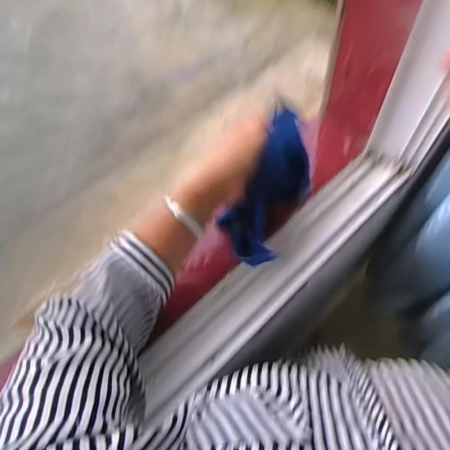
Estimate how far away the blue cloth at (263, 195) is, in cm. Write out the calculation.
Endpoints: (303, 127), (235, 256)
Real size ~ 16.8 cm
Apparent size = sqrt((303 - 235)**2 + (256 - 127)**2) = 146 px
Focal length ~ 360 px
Depth = focal length * real size / apparent size = 360 * 16.8 / 146 = 41.4 cm
